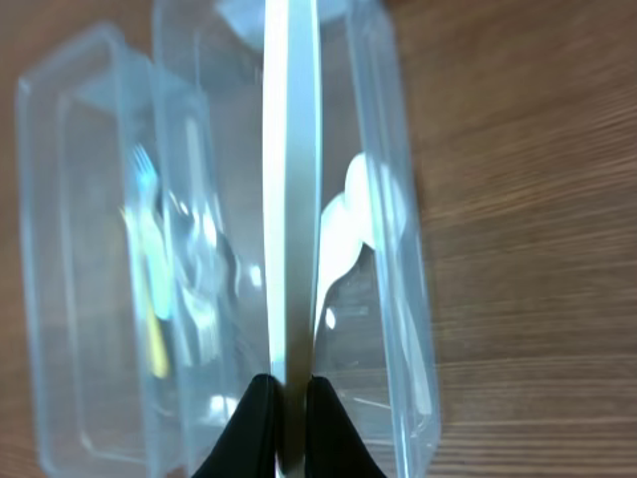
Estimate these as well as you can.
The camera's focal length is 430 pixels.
<question>how far away is the spot at pixel (500, 101) from the camera in this shot
Report lengths in centimeters. Round it.</question>
<answer>26 cm.</answer>
<question>Please report the distance between the lens and the spot at pixel (329, 45). Report lengths in centimeters. Round it.</question>
<answer>31 cm.</answer>
<question>What's the depth of the spot at pixel (21, 254) in this frame, in centimeters? Round it.</question>
<answer>48 cm.</answer>
<question>Let me know the depth of the spot at pixel (486, 214). Report lengths in centimeters. Round it.</question>
<answer>26 cm.</answer>
<question>Checking: how far is the spot at pixel (37, 325) from the spot at pixel (486, 214), in centimeters? Round it.</question>
<answer>48 cm.</answer>
<question>please estimate depth for the spot at pixel (250, 315)
Report lengths in centimeters. Round it.</question>
<answer>33 cm.</answer>
